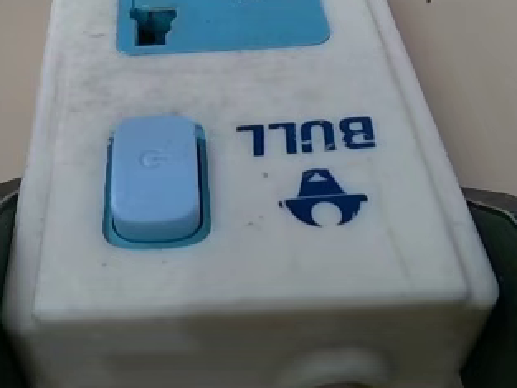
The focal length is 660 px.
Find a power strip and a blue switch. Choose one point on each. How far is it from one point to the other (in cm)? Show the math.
Power strip: pixel (245, 230), depth ≈ 7.4 cm
Blue switch: pixel (152, 175), depth ≈ 7.7 cm
Difference across the image ≈ 1.2 cm
Depth difference = 7.7 - 7.4 = 0.3 cm
Distance = sqrt(difference across the image^2 + depth difference^2) = sqrt(1.2^2 + 0.3^2) = 1.2 cm
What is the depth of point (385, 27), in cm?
9.9
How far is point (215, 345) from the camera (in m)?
0.072
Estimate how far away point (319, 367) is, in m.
0.074
